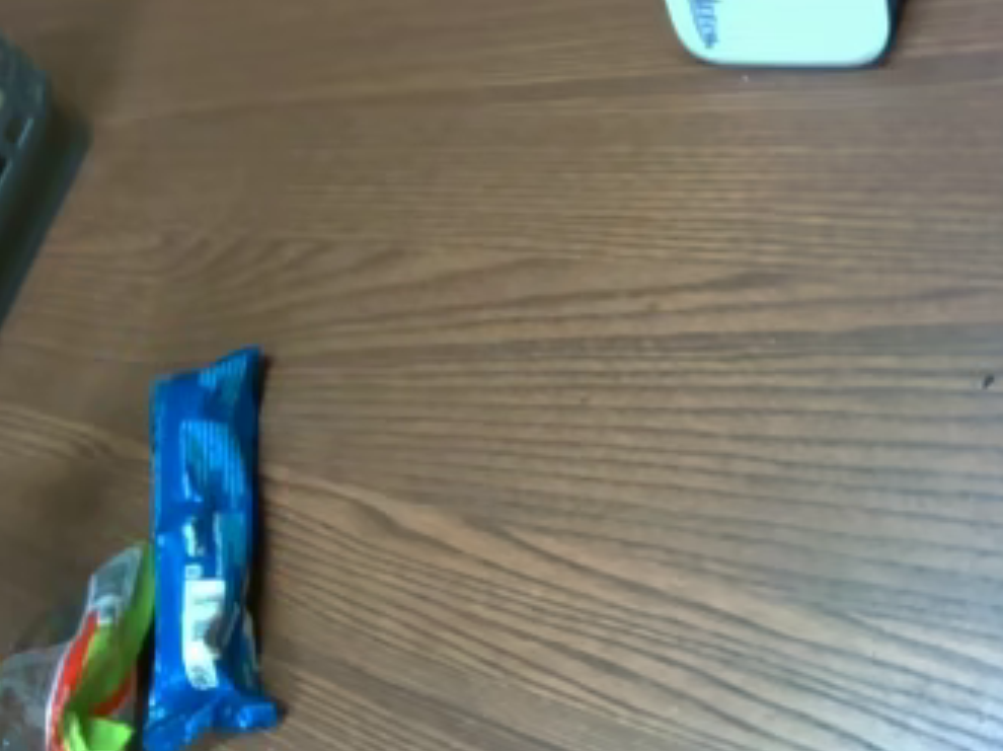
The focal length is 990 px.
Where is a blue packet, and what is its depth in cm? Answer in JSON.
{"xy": [211, 697], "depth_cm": 40.4}
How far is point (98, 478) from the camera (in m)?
0.538
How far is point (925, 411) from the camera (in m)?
0.330
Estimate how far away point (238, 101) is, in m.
0.594
